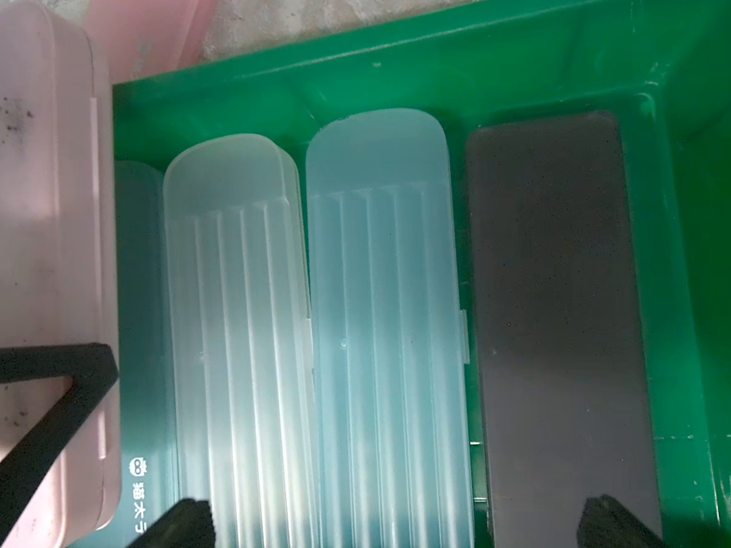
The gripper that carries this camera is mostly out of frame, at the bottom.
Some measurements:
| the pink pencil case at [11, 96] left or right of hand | left |
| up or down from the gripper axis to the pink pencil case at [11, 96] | up |
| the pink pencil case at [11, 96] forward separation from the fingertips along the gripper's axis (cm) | 10.2 |
